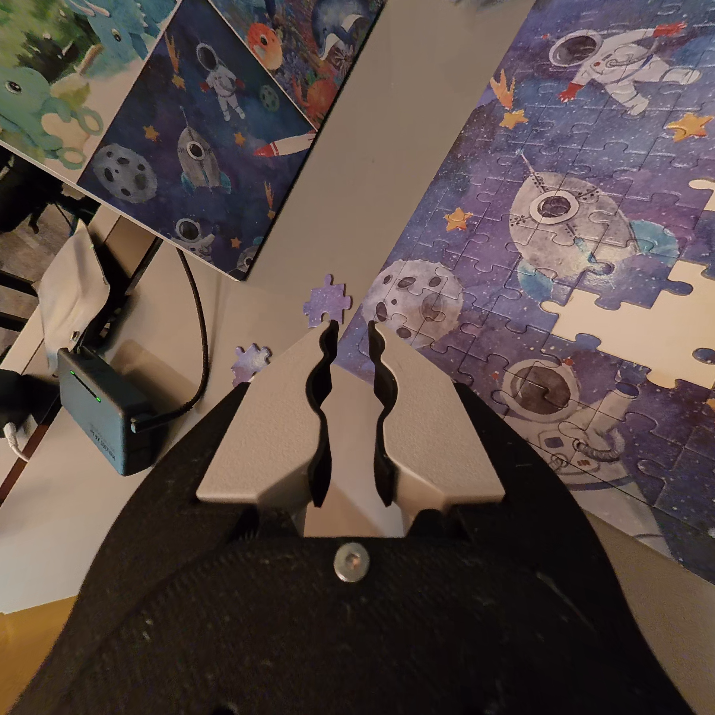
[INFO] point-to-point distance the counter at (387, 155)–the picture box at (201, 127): 13 cm.
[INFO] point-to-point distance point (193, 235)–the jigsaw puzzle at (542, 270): 23 cm.
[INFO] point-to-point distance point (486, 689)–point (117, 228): 49 cm.
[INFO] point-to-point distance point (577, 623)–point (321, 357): 9 cm.
